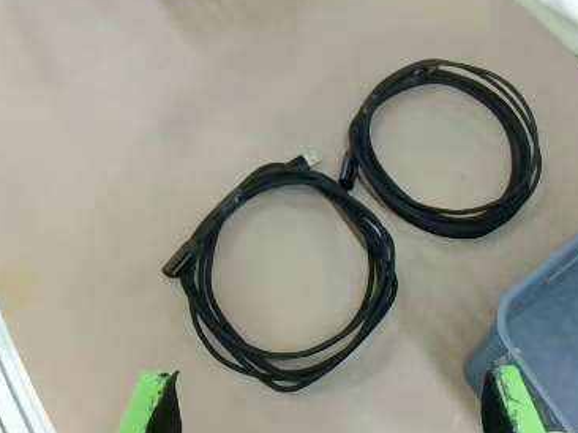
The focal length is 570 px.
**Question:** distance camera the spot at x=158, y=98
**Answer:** 523 mm from the camera.

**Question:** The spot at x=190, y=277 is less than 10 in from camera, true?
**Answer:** no

